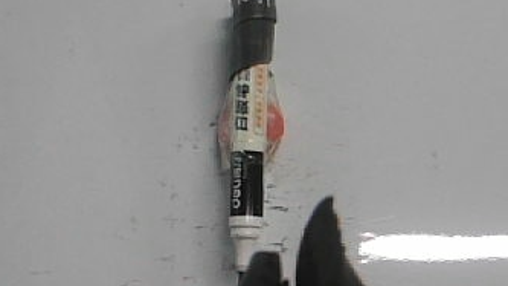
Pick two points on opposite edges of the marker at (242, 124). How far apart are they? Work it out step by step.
True span: about 2.9 cm
Edges: (218, 124), (282, 124)
Span in pixels = 282 - 218 = 64 px
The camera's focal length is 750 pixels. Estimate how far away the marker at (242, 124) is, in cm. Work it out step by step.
Distance = focal length * true span / span in pixels = 750 * 2.9 / 64 = 34.0 cm
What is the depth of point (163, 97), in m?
0.350
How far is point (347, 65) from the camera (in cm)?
35.4
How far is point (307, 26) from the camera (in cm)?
35.8
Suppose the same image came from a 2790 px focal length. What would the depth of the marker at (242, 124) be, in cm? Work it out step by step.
Distance = focal length * true span / span in pixels = 2790 * 2.9 / 64 = 126.4 cm
